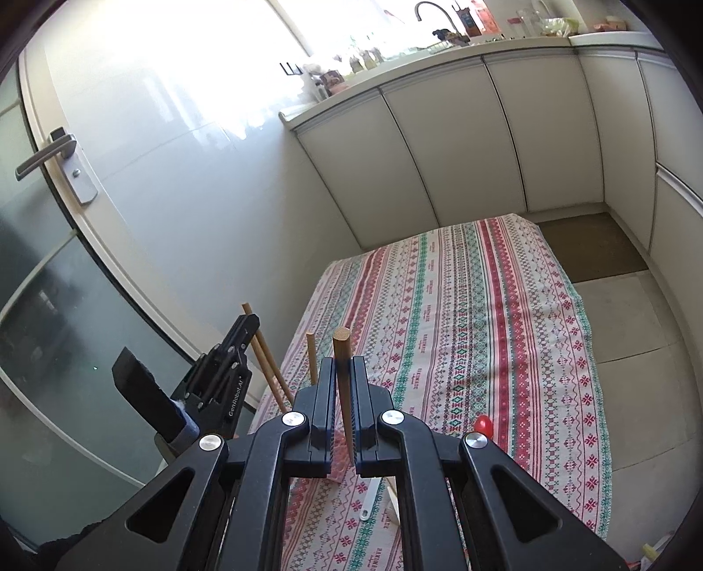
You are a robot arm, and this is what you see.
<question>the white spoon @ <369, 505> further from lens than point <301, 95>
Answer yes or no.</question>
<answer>No</answer>
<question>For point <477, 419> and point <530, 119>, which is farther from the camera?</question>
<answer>Point <530, 119></answer>
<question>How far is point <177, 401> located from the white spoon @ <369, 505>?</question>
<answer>About 10.7 inches</answer>
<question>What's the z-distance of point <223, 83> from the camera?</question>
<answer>About 25.9 inches</answer>
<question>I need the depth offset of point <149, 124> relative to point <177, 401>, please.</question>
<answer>About 9.2 inches</answer>
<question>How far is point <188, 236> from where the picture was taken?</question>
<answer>About 22.3 inches</answer>
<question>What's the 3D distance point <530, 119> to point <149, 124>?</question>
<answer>About 46.9 inches</answer>
